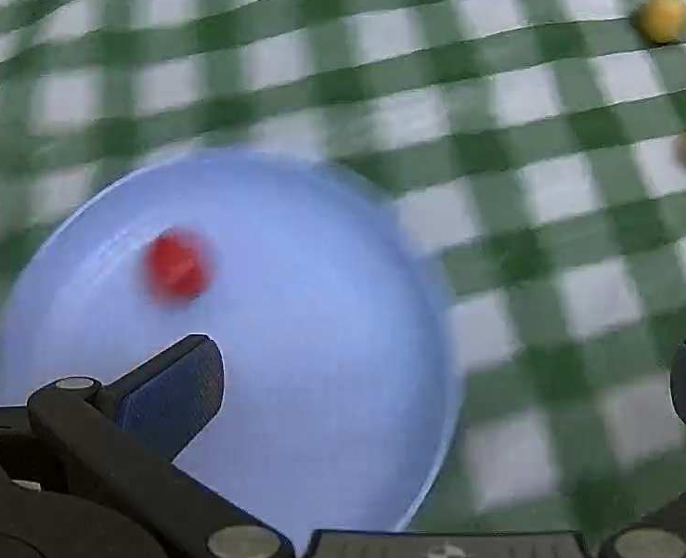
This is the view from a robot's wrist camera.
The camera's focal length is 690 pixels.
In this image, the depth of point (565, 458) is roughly 0.261 metres.
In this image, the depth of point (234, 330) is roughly 0.296 metres.
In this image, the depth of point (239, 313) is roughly 0.298 metres.
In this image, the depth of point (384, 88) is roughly 0.342 metres.
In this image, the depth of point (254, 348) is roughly 0.292 metres.
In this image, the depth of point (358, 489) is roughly 0.262 metres.
